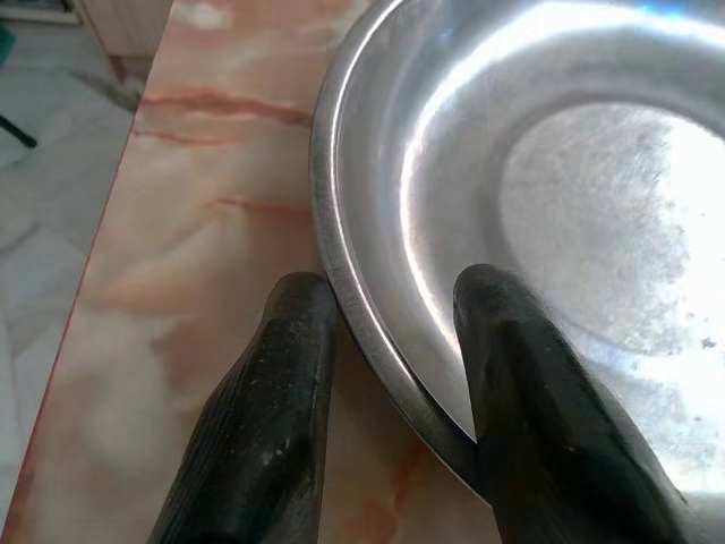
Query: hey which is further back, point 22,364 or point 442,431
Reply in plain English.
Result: Between point 22,364 and point 442,431, the object deeper in the scene is point 22,364.
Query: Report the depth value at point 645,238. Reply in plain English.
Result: Point 645,238 appears at a camera distance of 13.3 cm.
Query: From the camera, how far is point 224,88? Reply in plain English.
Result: From where the picture was taken, point 224,88 is about 15.2 cm away.
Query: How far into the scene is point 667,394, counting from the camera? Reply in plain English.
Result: From the viewpoint of this photo, point 667,394 is 11.4 cm away.
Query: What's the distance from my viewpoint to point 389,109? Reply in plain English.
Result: The camera is separated from point 389,109 by 12.9 cm.
